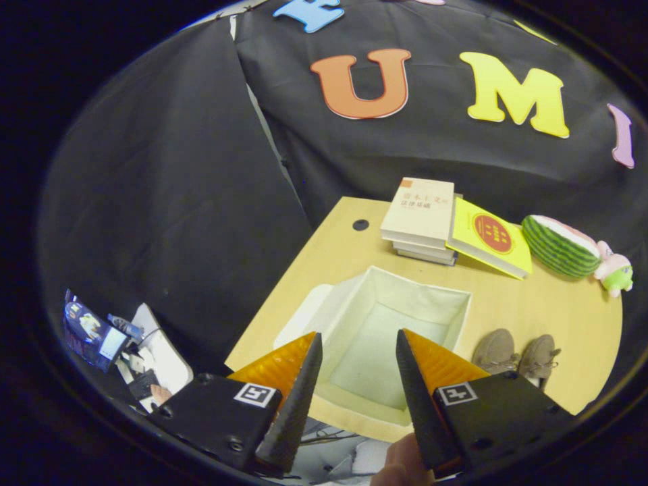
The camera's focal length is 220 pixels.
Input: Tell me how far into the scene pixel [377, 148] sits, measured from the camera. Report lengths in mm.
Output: 718
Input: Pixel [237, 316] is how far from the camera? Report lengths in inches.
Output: 39.8
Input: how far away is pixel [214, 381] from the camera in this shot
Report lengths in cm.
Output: 6.9
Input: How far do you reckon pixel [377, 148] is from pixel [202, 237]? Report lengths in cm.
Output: 78.2
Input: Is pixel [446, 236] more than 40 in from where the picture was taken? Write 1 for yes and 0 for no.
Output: 0
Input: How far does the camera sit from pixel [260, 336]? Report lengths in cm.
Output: 52.7
